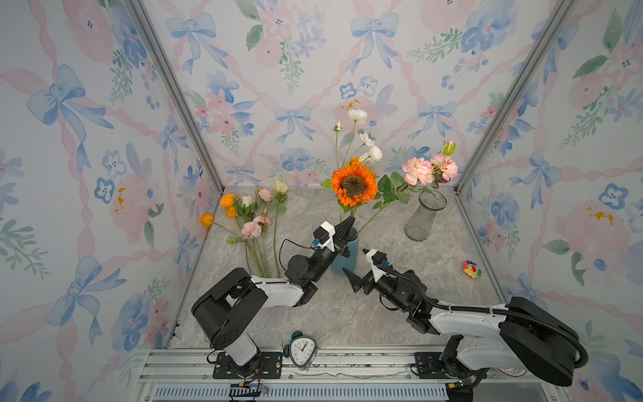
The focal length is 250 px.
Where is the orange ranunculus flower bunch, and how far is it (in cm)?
(227, 200), 111.3 cm
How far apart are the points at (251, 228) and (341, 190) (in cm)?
54.4
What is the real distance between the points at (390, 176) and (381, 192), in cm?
5.4
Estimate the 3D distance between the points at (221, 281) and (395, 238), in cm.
75.3
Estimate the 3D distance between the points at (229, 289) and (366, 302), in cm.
54.5
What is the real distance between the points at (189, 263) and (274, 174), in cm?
53.4
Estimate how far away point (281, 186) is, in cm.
117.7
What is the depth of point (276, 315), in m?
0.859
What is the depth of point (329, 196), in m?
1.200
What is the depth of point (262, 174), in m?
1.210
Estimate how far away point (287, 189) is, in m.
1.203
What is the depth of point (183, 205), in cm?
96.7
